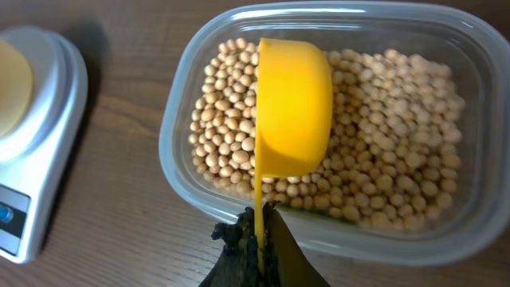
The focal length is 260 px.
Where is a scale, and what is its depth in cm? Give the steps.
Pixel: (36, 144)
Opposite edges: (43, 30), (43, 238)
Span in the image = 238 - 30 = 208 px
Physical span ≈ 20.1 cm
Depth = focal length * physical span / span in the image = 260 * 20.1 / 208 = 25.1 cm
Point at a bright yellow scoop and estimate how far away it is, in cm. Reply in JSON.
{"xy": [295, 96], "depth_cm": 9.7}
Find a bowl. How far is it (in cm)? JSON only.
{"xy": [434, 31], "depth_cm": 12.0}
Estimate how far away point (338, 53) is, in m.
0.148
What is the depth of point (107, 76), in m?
0.266
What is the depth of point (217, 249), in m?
0.195
